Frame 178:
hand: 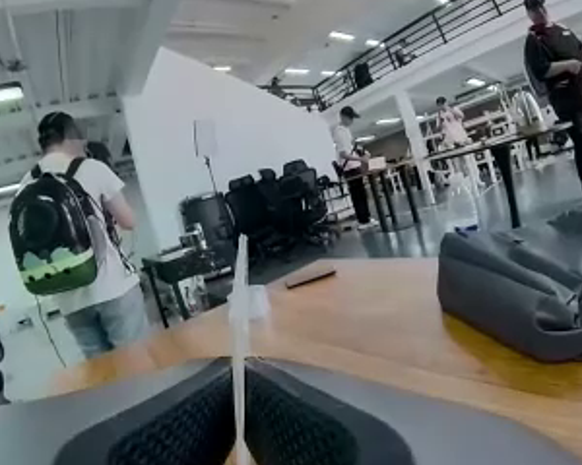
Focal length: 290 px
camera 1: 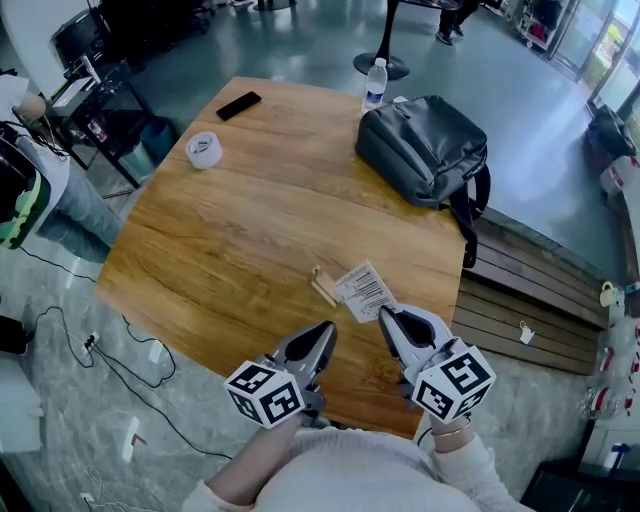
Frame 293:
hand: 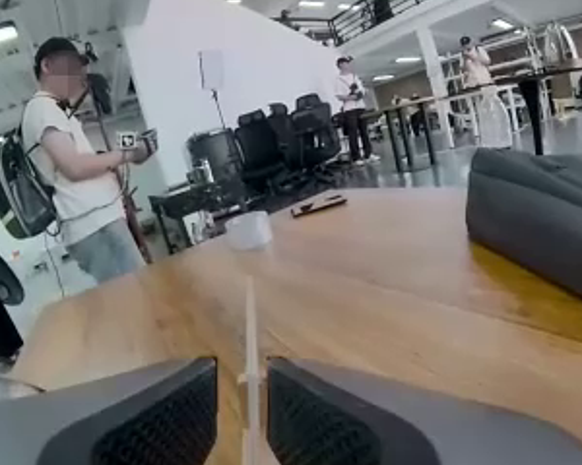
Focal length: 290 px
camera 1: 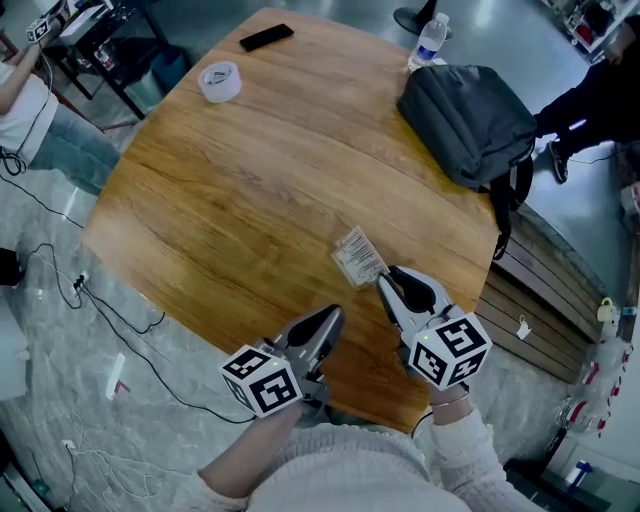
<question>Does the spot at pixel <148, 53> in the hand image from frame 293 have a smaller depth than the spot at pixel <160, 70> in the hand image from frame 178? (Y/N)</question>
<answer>Y</answer>
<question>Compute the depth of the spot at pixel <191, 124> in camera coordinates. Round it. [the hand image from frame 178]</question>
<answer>3.3 metres</answer>
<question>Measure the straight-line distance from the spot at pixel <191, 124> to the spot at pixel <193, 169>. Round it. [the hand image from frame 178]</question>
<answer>0.6 metres</answer>
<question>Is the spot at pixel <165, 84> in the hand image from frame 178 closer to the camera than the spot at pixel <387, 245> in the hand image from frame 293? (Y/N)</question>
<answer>N</answer>
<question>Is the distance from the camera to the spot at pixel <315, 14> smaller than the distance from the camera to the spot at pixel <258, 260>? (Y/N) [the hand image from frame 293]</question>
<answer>N</answer>
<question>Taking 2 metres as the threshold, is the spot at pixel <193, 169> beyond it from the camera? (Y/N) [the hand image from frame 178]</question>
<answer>Y</answer>
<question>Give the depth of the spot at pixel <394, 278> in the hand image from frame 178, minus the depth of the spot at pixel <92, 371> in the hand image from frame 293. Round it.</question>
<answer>0.4 metres</answer>
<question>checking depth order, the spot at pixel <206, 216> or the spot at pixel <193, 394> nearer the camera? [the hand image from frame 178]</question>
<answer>the spot at pixel <193, 394></answer>
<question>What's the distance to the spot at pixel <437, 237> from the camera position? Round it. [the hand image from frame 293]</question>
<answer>0.5 metres</answer>
